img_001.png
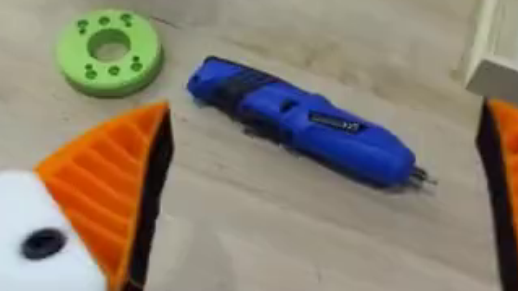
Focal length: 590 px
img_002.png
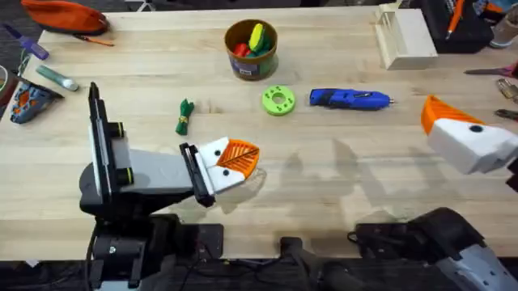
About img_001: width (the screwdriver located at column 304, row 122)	5.2 cm
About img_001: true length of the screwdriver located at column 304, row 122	22.1 cm
